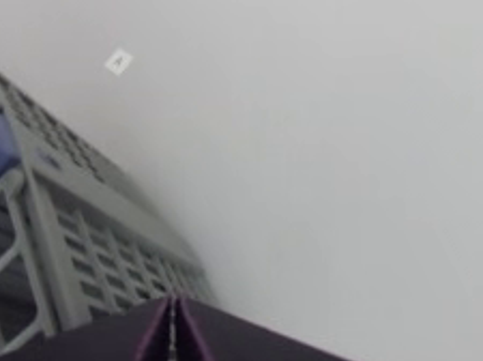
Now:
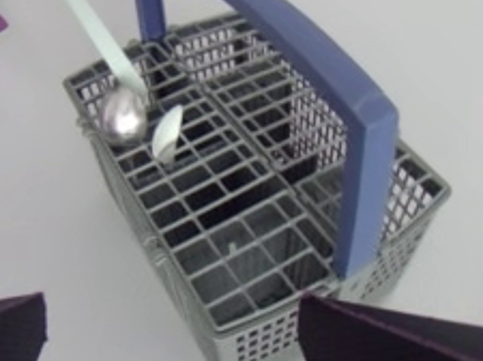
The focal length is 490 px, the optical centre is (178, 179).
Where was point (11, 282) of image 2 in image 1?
out of view
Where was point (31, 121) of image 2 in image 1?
out of view
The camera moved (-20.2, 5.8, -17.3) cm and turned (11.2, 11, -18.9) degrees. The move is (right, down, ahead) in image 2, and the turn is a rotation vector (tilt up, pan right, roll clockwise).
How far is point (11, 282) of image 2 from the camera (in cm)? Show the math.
In image 1: out of view, so can't triangulate
Estimated depth ≈ 37.1 cm
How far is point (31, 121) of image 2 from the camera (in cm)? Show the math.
In image 1: out of view, so can't triangulate
Estimated depth ≈ 49.3 cm
